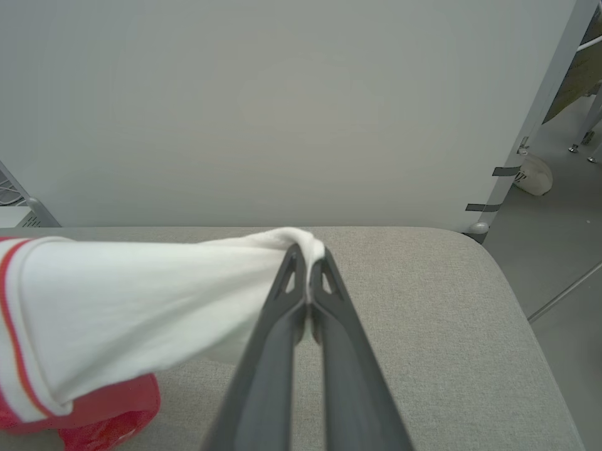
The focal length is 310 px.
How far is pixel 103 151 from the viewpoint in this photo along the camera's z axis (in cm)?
67.8

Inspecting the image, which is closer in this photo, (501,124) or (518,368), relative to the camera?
(518,368)

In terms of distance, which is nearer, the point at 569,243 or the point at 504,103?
the point at 504,103

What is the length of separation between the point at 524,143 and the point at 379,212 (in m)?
0.294

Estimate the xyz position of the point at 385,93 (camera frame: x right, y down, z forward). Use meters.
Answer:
(0.140, -0.219, 0.508)

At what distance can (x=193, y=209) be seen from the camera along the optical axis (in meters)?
0.776

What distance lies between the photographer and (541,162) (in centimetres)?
111.1

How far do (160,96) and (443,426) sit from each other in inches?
25.87

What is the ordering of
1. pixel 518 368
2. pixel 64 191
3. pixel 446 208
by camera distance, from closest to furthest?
pixel 518 368, pixel 446 208, pixel 64 191

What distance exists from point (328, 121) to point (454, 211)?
0.344 m

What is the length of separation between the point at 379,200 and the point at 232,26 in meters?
0.428

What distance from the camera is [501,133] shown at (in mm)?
529

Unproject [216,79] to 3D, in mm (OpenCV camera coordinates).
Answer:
(-148, -254, 527)

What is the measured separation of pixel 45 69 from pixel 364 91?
595 mm

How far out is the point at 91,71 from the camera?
545mm

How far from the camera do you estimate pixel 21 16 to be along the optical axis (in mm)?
484

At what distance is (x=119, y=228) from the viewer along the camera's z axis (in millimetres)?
574

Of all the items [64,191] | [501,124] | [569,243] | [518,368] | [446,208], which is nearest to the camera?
[518,368]

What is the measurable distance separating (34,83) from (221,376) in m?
0.669

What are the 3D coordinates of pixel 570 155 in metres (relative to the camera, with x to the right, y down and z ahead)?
(1.178, -0.308, 1.311)

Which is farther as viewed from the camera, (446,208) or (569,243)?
(569,243)

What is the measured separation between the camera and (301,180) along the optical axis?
660 mm

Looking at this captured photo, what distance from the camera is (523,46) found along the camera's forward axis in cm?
43.3
